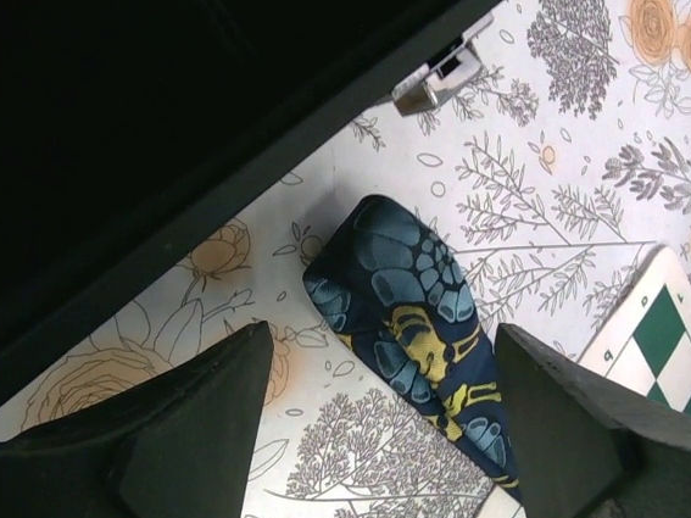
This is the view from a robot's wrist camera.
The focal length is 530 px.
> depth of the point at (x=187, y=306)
Roughly 0.157 m.
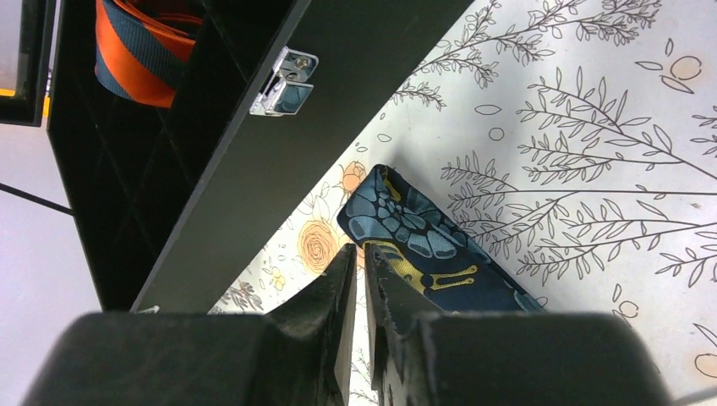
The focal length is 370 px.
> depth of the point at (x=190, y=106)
Roughly 0.219 m.
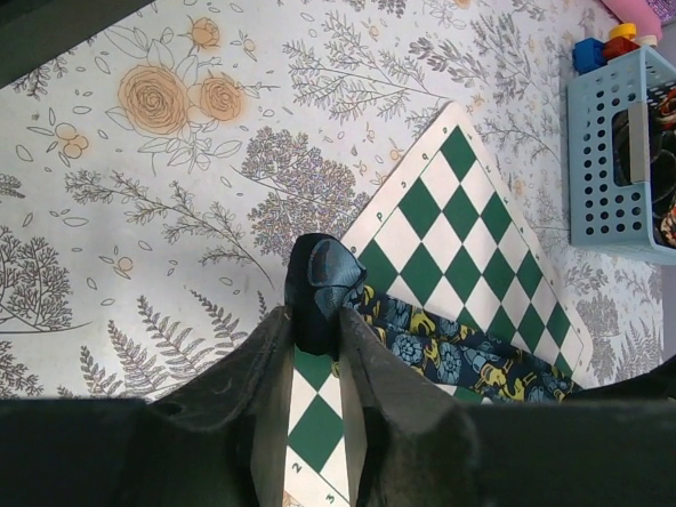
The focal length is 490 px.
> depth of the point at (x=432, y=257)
Roughly 0.403 m.
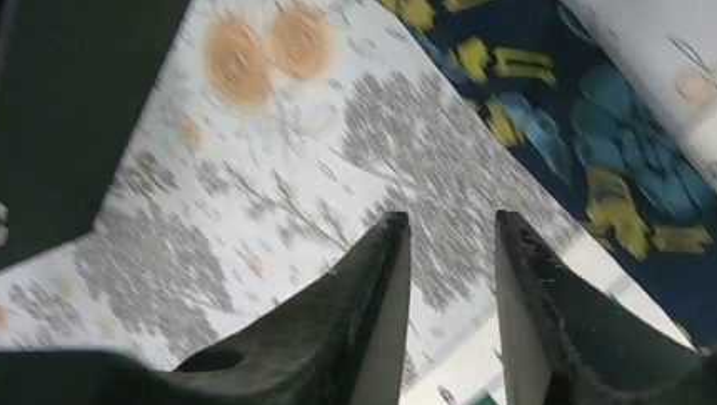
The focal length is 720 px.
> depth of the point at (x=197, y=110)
Roughly 0.330 m.
